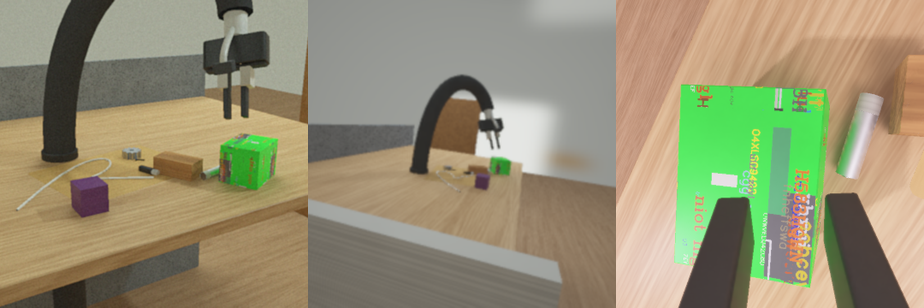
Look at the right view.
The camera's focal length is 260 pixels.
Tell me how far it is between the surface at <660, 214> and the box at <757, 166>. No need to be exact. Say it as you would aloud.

one hundred sixty-one millimetres

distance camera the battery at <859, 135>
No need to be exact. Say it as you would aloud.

one hundred ninety-two millimetres

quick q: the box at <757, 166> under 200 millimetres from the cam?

yep

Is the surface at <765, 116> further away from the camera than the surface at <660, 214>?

nope

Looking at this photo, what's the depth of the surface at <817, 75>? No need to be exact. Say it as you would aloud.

two hundred fifteen millimetres

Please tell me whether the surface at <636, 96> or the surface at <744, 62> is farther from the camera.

the surface at <636, 96>

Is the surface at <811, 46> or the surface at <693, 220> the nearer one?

the surface at <693, 220>

